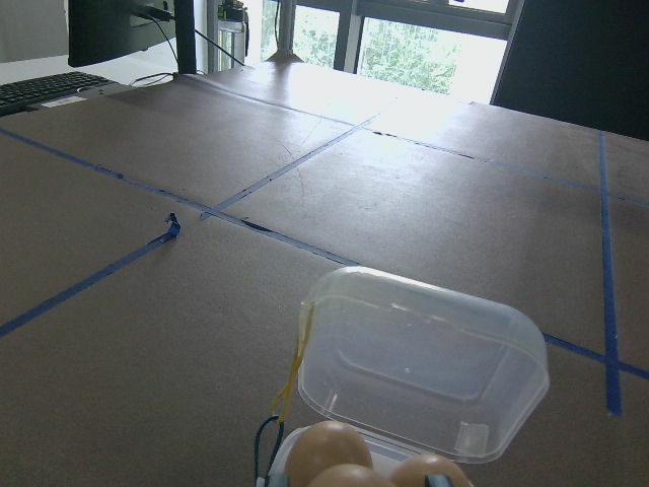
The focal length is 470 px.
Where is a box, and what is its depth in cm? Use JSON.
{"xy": [433, 369], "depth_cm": 22.5}
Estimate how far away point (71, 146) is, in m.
0.618
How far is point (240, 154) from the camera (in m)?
0.661
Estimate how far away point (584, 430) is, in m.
0.314
